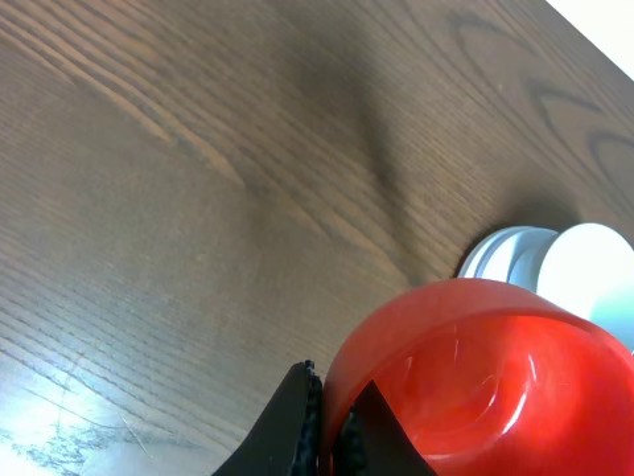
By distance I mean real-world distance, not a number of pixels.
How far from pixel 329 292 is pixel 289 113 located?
0.494ft

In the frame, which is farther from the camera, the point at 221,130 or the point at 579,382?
the point at 221,130

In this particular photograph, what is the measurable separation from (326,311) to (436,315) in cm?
27.0

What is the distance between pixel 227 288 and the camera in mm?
326

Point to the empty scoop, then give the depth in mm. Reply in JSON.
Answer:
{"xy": [501, 384], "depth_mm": 111}

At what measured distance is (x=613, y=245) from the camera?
0.35 meters

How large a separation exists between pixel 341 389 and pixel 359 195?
0.977ft

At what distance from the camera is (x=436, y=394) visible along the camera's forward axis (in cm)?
10.8

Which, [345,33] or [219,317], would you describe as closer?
[219,317]

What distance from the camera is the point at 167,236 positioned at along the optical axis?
316 mm

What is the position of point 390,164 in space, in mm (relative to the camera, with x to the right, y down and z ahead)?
(65, -65, 377)

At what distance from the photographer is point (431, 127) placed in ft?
1.29

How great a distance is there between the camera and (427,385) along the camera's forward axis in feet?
0.35

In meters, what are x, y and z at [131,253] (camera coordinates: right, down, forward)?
(-0.131, 0.011, 0.307)

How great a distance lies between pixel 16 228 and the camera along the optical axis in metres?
0.29

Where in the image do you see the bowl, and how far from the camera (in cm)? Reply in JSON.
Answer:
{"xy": [592, 277], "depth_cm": 37.4}

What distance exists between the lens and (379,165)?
374 millimetres

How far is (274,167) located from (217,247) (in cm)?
7.8
